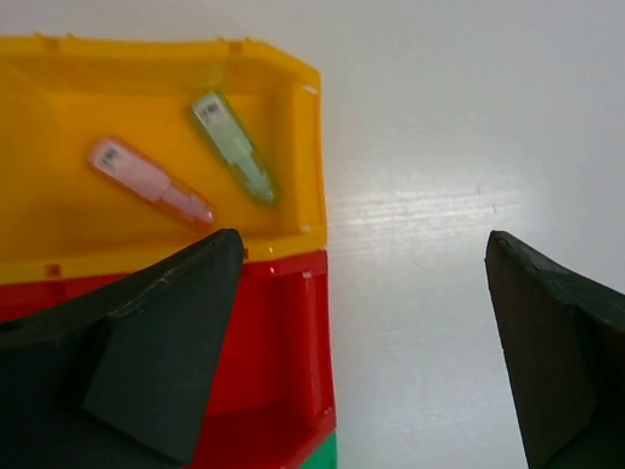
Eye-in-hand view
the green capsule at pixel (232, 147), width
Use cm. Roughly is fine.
roughly 2cm

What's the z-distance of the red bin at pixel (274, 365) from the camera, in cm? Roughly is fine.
The depth is 33cm.

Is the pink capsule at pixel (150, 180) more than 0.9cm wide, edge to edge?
yes

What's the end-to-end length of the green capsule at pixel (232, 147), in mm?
82mm or so.

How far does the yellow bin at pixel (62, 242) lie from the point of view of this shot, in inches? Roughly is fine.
Around 12in.

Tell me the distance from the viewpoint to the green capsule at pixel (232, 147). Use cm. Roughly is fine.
It's about 31cm away.

